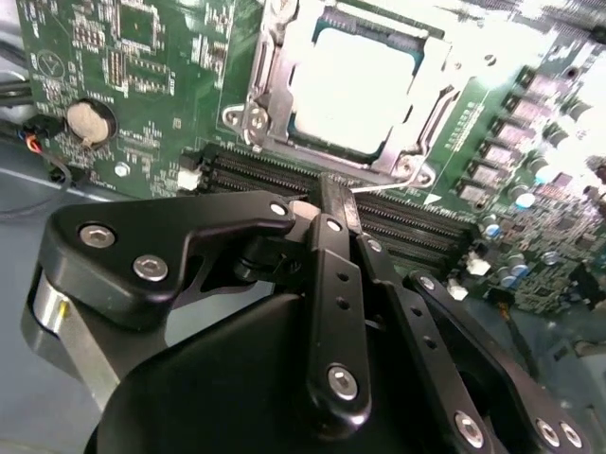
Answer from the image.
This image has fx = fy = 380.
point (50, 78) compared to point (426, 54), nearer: point (426, 54)
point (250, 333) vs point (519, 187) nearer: point (250, 333)
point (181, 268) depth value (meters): 0.075
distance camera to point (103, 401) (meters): 0.064
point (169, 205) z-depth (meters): 0.090
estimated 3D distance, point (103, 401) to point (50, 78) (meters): 0.167
